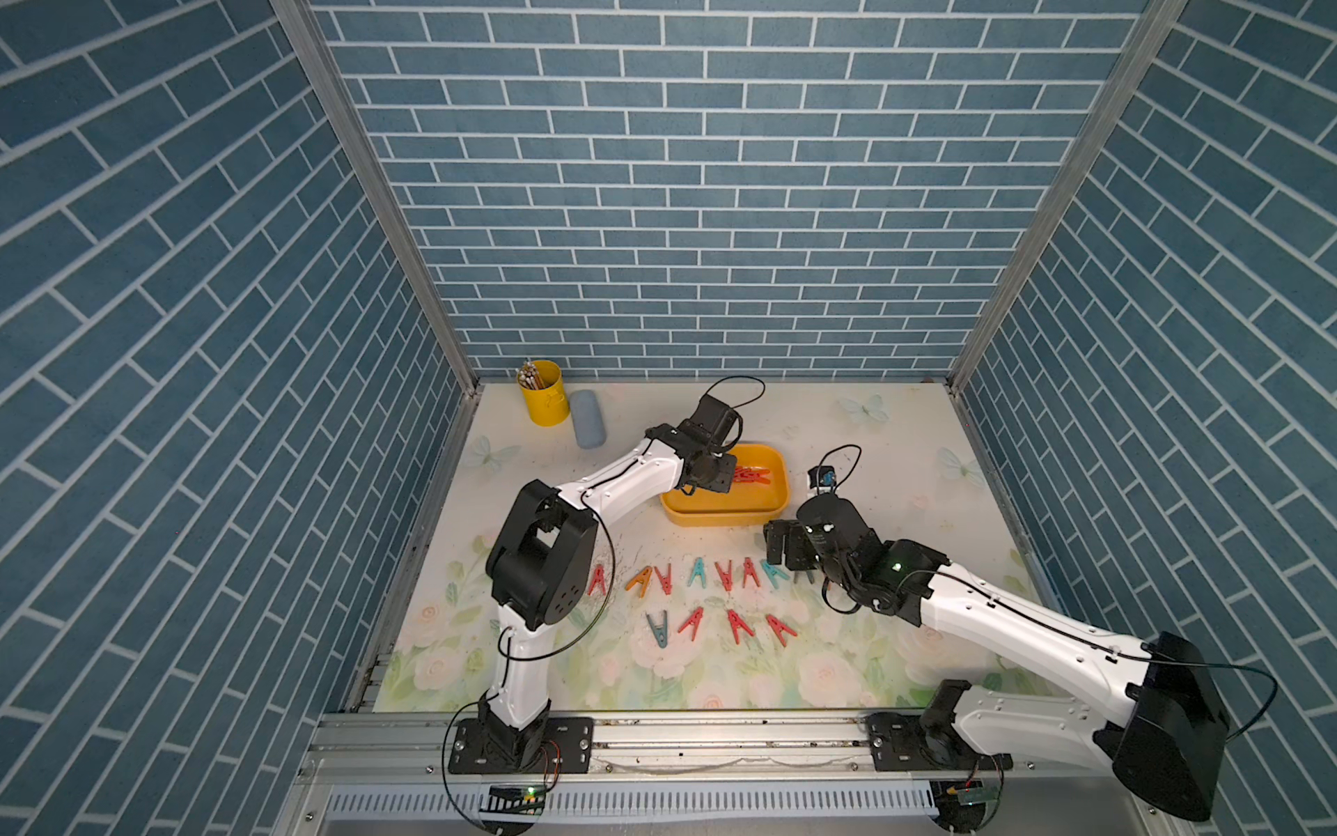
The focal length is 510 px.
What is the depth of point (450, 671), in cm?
82.3
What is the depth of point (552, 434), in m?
1.118
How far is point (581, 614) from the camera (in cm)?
87.8
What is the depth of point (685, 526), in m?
0.990
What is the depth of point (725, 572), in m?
0.924
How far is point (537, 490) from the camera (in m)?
0.548
